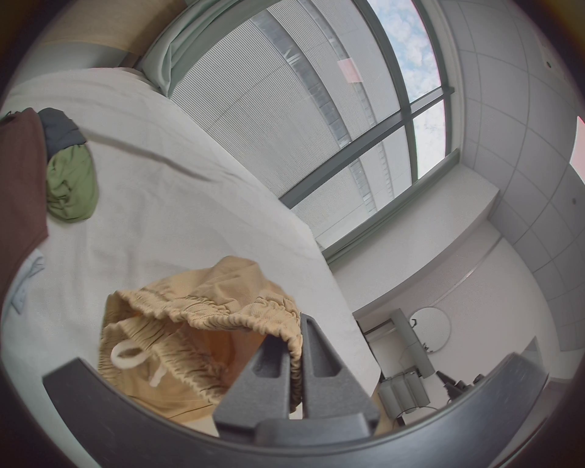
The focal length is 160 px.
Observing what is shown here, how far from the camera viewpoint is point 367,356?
2.441 ft

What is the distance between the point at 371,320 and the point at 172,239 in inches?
102.76

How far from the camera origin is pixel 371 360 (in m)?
0.74

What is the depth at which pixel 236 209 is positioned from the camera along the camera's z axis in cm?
57.9

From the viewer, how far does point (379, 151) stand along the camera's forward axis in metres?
1.38

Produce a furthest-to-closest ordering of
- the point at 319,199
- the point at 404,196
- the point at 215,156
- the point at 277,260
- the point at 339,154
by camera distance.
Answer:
the point at 404,196 → the point at 319,199 → the point at 339,154 → the point at 215,156 → the point at 277,260

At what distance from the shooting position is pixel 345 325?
76.1 cm

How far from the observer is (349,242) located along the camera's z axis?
1970 millimetres

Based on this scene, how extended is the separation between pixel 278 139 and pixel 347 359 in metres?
1.43

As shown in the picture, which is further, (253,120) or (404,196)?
(404,196)

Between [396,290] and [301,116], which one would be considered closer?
[301,116]

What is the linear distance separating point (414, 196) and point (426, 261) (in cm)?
88.9

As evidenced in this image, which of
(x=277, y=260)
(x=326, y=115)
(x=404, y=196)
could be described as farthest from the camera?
(x=404, y=196)

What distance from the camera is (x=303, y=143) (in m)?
1.21

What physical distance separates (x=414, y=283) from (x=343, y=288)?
3.712ft

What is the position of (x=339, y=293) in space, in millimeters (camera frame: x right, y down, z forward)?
(342, 422, 1073)

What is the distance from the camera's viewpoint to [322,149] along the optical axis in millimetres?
1303

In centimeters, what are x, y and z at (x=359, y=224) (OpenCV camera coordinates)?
(92.2, -14.0, 205.4)

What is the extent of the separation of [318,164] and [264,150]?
53.4cm

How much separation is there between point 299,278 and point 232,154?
1.01 meters

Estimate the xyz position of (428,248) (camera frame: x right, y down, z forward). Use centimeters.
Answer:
(163.5, 16.5, 151.7)

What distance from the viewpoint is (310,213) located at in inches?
65.19

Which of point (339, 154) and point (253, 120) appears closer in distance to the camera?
point (253, 120)
